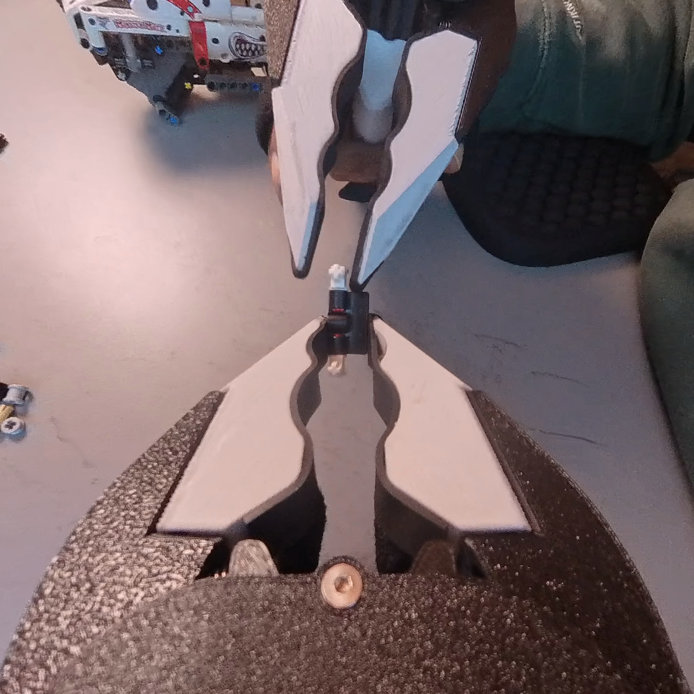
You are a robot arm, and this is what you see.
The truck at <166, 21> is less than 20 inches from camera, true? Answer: Yes
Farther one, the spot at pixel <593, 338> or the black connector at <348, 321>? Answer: The spot at pixel <593, 338>
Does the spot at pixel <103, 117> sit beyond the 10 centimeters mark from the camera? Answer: Yes
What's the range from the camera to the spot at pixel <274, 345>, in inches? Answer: 8.1 inches
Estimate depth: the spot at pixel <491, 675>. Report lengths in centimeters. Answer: 4.2 centimeters
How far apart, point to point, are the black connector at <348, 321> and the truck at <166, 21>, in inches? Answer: 8.8 inches
